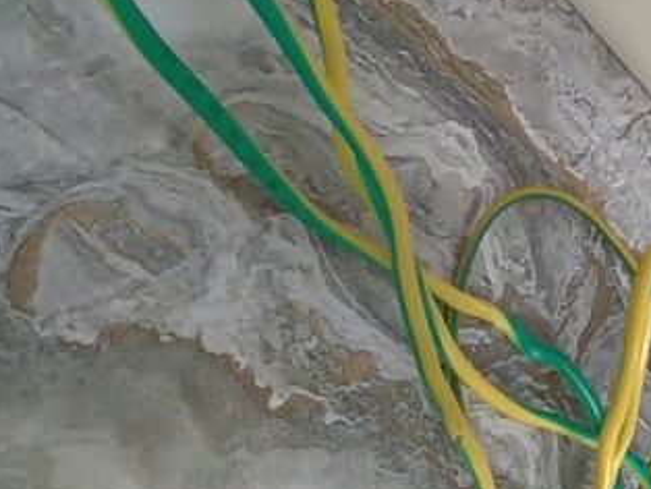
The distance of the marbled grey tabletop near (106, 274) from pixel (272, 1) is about 4 cm.
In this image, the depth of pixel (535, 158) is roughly 13 cm.
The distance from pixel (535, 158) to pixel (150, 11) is 6 cm.
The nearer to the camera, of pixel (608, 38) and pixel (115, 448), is pixel (115, 448).
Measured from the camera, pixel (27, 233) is 10 cm away.
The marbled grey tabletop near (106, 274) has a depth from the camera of 11 cm.
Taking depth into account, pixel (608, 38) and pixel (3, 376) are 10 cm apart.
